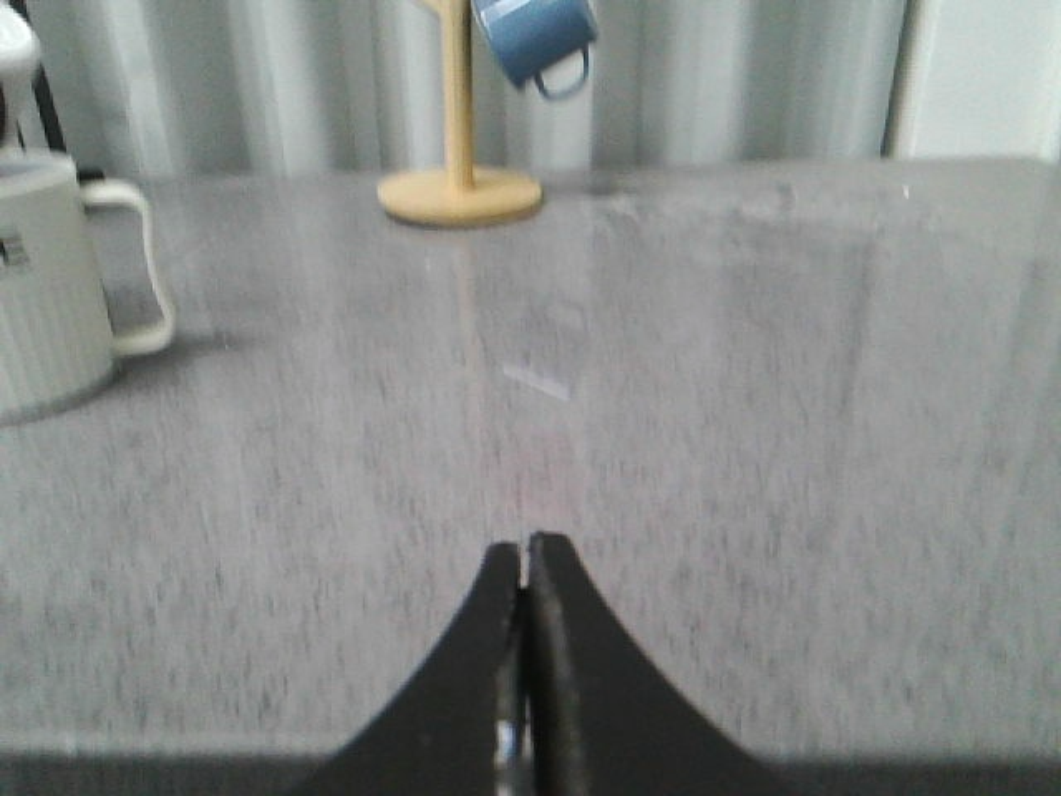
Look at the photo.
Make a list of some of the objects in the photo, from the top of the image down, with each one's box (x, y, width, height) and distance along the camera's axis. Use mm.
- wooden mug holder: [378, 0, 164, 227]; 621 mm
- white mug: [0, 151, 176, 272]; 341 mm

